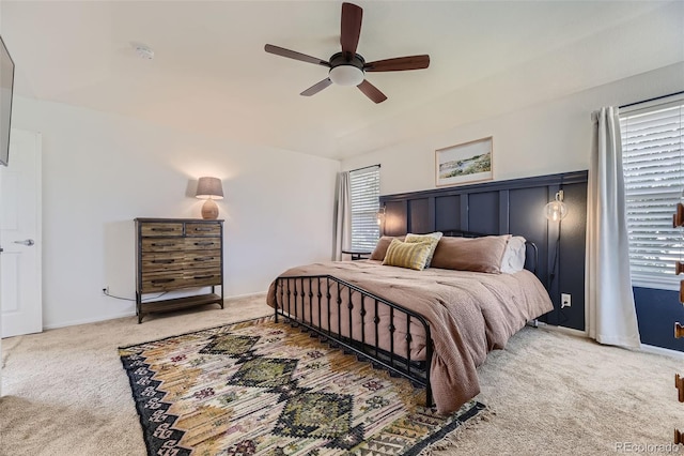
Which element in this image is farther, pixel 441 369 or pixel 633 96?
pixel 633 96

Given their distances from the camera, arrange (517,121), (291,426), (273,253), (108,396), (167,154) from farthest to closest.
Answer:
(273,253) → (167,154) → (517,121) → (108,396) → (291,426)

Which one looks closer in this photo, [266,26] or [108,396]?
[108,396]

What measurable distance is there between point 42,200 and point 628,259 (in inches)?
235

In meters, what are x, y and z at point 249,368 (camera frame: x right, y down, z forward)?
(-0.72, 1.10, 2.21)

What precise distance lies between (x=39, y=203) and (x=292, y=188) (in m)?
3.23

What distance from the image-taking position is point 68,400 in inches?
71.2

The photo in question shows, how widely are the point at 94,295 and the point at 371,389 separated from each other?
141 inches

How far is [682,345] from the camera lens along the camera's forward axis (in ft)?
7.76

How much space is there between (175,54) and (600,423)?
426 cm

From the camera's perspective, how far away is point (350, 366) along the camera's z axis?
2225mm

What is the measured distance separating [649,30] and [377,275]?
2963 millimetres

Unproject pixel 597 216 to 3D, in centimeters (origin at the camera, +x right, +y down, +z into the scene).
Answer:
(241, -11, 267)

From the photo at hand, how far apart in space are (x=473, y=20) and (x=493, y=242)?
2.05 metres

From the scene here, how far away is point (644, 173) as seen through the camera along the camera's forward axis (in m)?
2.55

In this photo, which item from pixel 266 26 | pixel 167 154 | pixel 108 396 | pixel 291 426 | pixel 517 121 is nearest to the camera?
pixel 291 426

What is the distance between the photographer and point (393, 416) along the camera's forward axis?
1.63 m

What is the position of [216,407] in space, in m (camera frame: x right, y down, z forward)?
(-0.77, 1.09, 1.73)

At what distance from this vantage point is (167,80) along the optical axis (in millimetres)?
3166

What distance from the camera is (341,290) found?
2420mm

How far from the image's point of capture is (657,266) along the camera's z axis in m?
2.49

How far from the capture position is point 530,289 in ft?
9.14

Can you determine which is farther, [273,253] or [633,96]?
[273,253]
